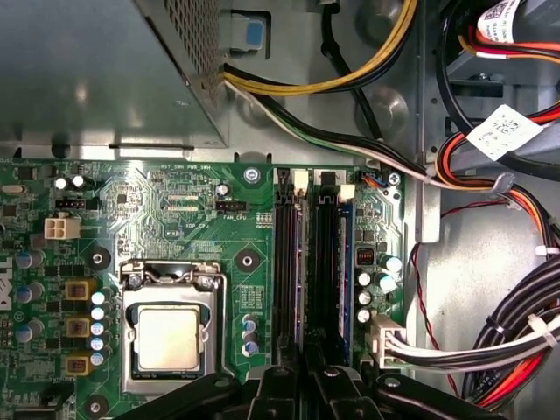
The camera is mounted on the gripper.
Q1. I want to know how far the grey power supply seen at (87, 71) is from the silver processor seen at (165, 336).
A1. 5.0 in.

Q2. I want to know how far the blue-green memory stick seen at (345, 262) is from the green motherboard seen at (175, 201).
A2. 3.5 in.

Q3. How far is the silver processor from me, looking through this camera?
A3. 6.6 in.

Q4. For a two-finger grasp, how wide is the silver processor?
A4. 1.2 in.

